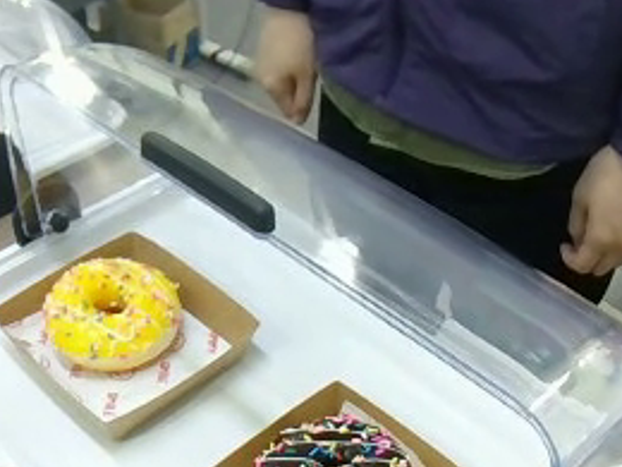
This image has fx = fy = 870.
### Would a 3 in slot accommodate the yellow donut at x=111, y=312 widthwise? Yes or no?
no

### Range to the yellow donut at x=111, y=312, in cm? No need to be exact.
about 60 cm

